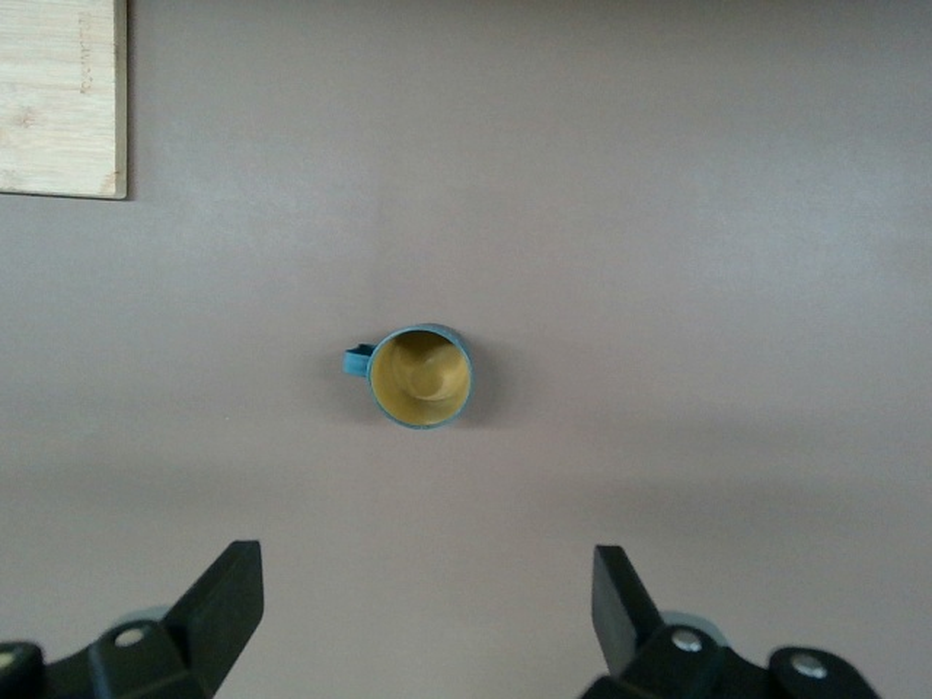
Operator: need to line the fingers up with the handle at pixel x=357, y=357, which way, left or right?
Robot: left
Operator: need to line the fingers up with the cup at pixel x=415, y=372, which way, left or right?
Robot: left
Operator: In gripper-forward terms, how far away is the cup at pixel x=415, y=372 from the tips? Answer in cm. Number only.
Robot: 38.3
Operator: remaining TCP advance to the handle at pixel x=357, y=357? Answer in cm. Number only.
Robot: 30.7
